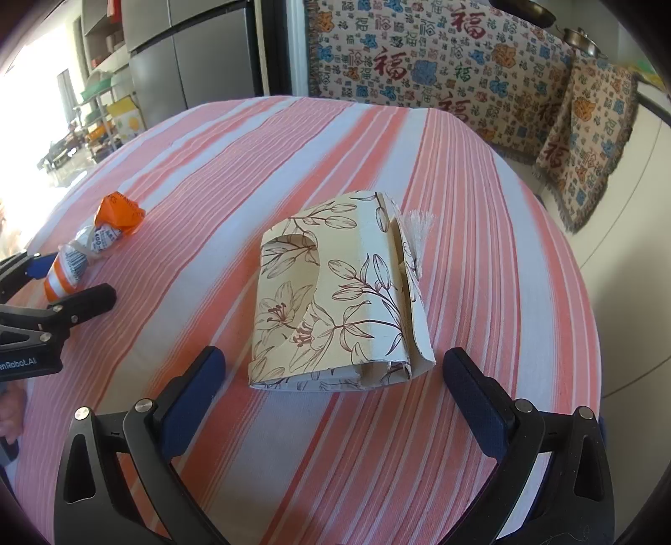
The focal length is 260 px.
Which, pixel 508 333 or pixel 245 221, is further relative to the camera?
pixel 245 221

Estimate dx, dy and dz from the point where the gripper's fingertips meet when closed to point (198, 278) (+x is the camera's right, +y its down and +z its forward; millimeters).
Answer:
(-78, -35, 5)

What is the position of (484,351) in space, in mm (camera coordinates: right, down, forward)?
(75, 37, 109)

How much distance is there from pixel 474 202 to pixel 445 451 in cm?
17.3

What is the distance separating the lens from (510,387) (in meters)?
0.095

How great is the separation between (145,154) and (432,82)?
87.3 cm

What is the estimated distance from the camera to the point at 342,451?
85 mm

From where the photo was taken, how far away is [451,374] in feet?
0.306

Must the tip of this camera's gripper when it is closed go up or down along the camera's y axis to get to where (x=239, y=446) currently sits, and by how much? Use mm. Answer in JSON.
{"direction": "down", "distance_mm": 33}

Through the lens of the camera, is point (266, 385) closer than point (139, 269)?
Yes

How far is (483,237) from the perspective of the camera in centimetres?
15.4

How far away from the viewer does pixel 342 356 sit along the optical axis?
0.072 m

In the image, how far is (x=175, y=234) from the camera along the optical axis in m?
0.156

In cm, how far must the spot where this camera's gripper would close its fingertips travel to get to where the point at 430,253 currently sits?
7.7

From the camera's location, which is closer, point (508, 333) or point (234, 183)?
point (508, 333)

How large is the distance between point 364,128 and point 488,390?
26.5 centimetres

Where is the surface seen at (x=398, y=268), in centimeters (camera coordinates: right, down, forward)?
(2.3, -0.3, 9.0)

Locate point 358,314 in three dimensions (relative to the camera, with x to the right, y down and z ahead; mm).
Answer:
(8, 11, 77)

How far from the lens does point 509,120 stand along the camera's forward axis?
643 mm

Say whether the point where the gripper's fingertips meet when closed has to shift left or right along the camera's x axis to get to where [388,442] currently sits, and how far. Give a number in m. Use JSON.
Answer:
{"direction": "right", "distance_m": 0.021}

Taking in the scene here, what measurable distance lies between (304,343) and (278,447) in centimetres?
4.9

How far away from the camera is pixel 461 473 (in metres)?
0.075

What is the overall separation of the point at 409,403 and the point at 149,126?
1.720m

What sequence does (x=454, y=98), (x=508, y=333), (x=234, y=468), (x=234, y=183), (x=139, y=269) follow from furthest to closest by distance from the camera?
(x=454, y=98) → (x=234, y=183) → (x=139, y=269) → (x=508, y=333) → (x=234, y=468)

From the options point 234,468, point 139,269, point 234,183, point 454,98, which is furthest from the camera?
point 454,98

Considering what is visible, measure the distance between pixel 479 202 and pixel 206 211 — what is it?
0.681 ft

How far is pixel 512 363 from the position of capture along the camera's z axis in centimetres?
10.3
